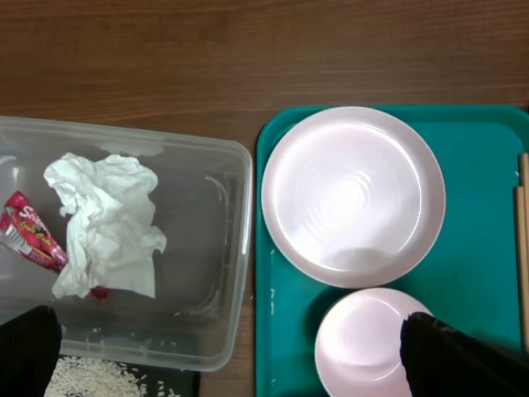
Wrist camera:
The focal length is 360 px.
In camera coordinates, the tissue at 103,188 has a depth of 13.7 inches.
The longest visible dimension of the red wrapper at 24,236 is 2.8 inches.
